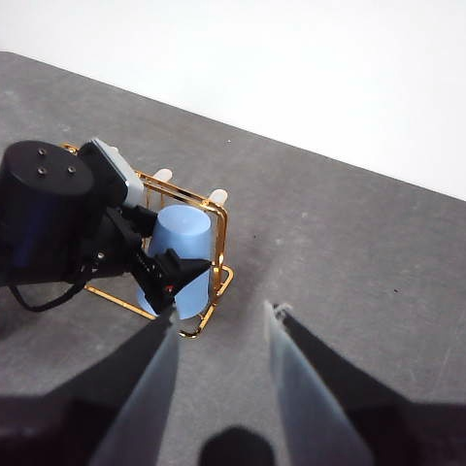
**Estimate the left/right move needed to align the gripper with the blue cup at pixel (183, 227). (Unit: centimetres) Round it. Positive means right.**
-4

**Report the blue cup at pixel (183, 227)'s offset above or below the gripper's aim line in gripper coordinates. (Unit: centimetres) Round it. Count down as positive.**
7

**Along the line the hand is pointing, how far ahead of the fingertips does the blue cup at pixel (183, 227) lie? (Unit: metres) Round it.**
0.25

